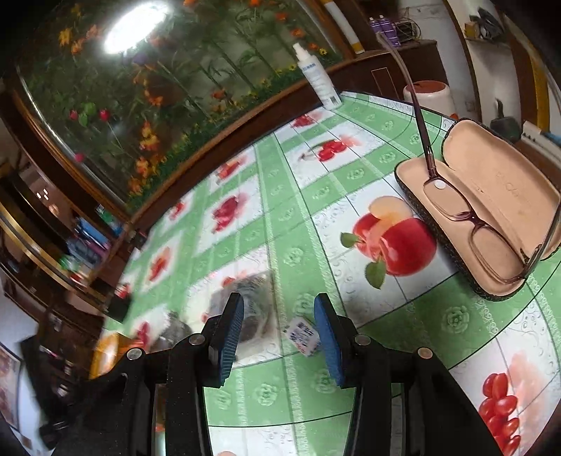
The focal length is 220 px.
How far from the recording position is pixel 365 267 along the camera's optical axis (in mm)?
167

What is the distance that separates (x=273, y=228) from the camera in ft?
0.880

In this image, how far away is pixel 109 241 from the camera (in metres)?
1.318

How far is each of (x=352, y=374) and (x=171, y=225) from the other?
0.558 metres

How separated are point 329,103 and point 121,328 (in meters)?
0.703

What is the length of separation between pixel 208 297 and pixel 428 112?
37.5cm

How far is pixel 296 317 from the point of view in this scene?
177mm

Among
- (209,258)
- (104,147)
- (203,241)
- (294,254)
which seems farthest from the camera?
(104,147)

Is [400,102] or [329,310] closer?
[329,310]

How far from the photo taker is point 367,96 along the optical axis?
315 mm

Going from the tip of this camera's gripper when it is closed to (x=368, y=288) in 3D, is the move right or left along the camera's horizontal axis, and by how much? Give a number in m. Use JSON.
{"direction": "right", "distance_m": 0.070}

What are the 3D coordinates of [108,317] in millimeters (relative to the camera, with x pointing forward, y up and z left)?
(418, -203, 452)

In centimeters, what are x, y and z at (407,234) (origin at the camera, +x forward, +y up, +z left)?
(16.0, 0.7, -11.1)

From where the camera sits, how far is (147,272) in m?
0.449

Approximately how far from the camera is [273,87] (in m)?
0.970

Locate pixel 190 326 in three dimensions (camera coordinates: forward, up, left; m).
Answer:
(0.246, -0.108, 0.112)

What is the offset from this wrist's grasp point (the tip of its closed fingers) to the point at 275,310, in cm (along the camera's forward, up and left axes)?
(6.4, -2.8, 0.3)

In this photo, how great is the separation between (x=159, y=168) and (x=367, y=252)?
4.452 ft

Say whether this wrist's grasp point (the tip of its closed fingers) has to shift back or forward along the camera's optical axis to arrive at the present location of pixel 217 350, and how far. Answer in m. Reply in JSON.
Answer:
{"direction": "back", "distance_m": 0.057}

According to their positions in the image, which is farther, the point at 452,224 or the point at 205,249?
the point at 205,249

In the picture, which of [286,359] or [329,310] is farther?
[286,359]

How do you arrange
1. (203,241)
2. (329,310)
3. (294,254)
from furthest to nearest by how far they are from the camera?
(203,241) > (294,254) > (329,310)

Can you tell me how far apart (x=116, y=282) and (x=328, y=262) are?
73.63 inches

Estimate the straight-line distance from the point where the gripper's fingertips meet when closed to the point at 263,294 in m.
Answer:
0.087

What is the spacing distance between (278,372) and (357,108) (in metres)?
0.445

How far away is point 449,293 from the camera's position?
112 mm

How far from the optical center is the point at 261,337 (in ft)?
0.598
